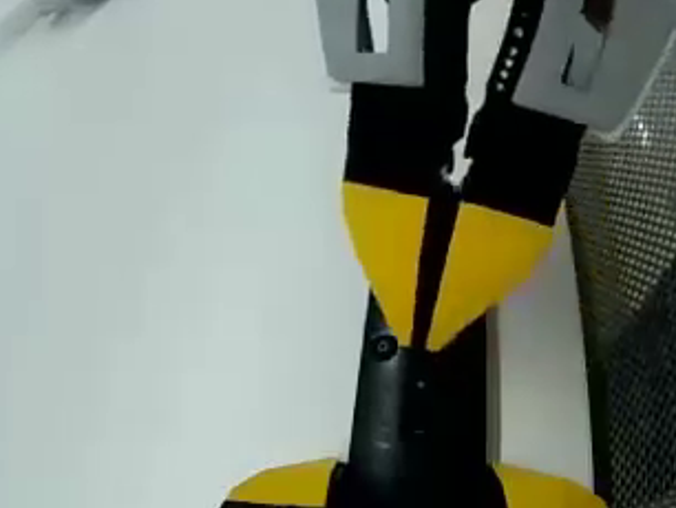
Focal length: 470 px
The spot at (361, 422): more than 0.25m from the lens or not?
No.
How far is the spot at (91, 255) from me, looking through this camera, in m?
0.203m.
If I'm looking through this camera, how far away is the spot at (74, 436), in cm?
15.1cm.
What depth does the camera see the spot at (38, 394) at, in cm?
16.3cm.
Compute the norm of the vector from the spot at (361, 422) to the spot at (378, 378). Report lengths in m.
0.016m.
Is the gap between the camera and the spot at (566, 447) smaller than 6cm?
No.
